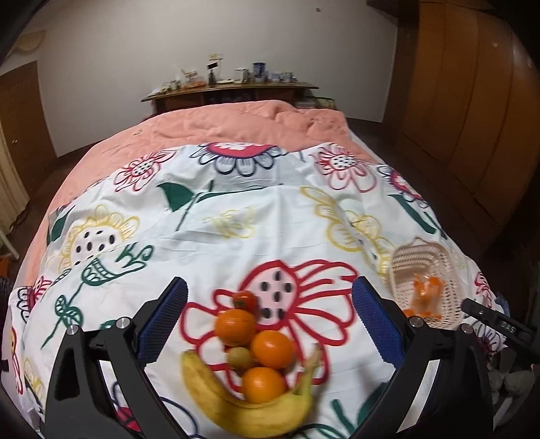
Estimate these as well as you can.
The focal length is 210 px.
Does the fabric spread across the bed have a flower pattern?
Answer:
Yes, it is printed with flowers.
Am I right that the small brownish fruit at column 240, row 357 is closer to the camera than the point at column 228, row 47, or not? Write 1 for yes and 0 for no.
Answer:
1
Between the floral bedsheet at column 270, row 216 and the small brownish fruit at column 240, row 357, how far is it? Measure in cm.
Answer:
approx 19.8cm
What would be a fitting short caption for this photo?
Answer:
Robot gripper reaching toward fruit on a bed
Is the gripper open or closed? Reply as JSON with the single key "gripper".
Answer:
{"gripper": "open"}
Where along the depth axis is the point at column 312, row 47, counting from the camera? Measure in cm.
Answer:
I'd estimate 196.6cm.
